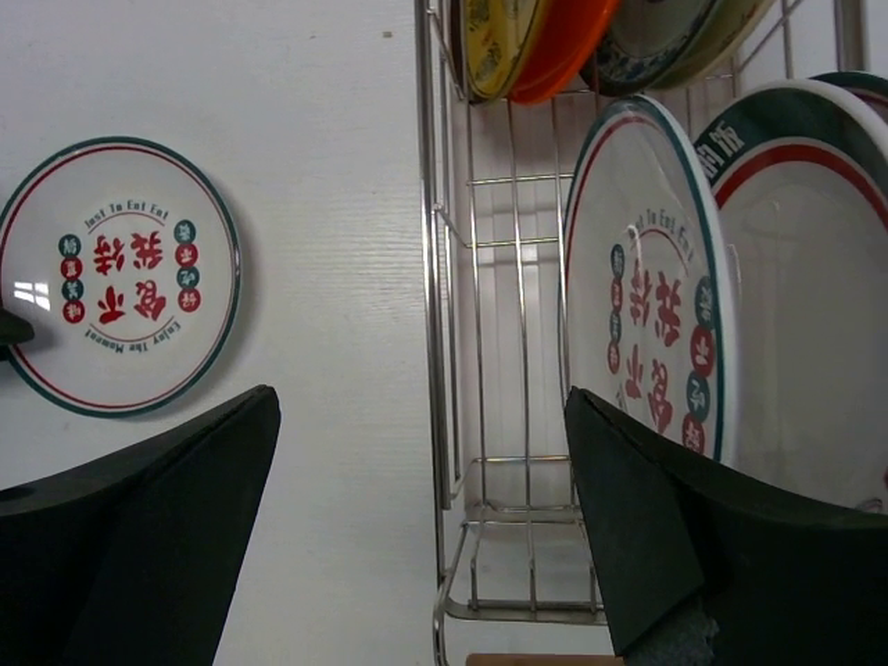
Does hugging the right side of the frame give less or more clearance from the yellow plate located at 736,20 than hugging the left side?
less
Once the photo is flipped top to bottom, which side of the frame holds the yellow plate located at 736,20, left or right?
right
